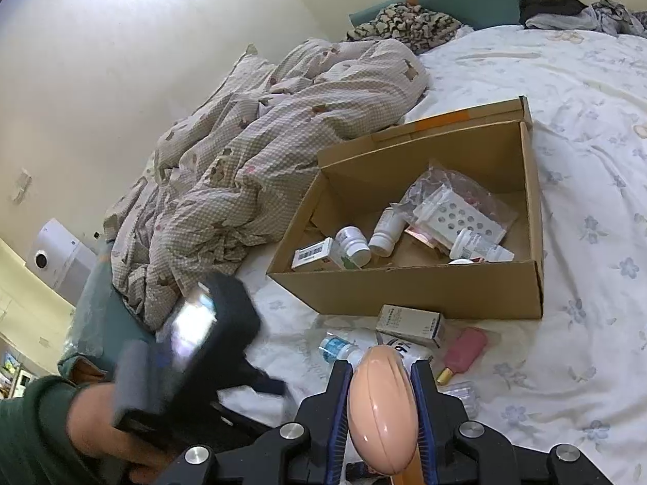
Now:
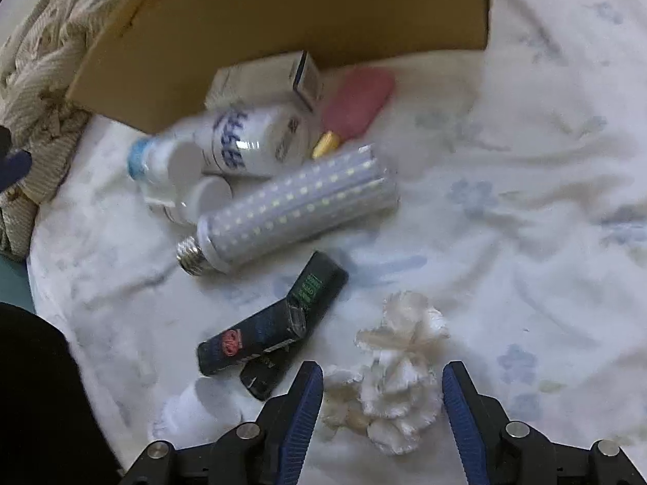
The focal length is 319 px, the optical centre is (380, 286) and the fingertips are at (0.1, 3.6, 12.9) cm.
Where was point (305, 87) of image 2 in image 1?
[438, 336]
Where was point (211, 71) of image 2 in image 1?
[380, 303]
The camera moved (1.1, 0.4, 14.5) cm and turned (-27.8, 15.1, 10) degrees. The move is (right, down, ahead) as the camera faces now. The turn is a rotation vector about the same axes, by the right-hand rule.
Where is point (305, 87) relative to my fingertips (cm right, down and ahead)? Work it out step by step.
In image 1: (438, 336)
Lens distortion: too large to triangulate
Depth by eye ≈ 13.9 cm
Right of the camera ≈ -3.9 cm
Down from the camera ≈ -10.3 cm
From the fingertips = (right, down, depth) − fingertips = (-3.9, -10.3, 13.9) − (0.1, 3.6, 12.9) = (-4.0, -13.9, 1.0) cm
Between the fingers? no
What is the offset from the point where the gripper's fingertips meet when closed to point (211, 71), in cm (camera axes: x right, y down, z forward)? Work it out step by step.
In image 1: (380, 303)
Lens distortion: too large to triangulate
Depth by eye ≈ 14.2 cm
Right of the camera ≈ -10.4 cm
Down from the camera ≈ -13.2 cm
From the fingertips = (right, down, depth) − fingertips = (-10.4, -13.2, 14.2) − (0.1, 3.6, 12.9) = (-10.5, -16.8, 1.3) cm
Between the fingers? no
